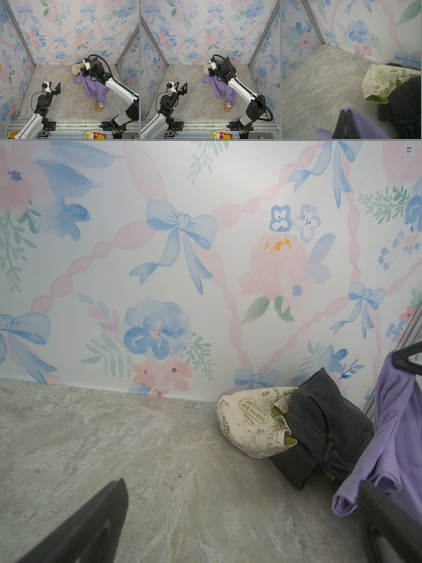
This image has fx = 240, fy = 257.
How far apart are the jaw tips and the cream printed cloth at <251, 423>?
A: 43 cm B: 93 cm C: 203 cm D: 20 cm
A
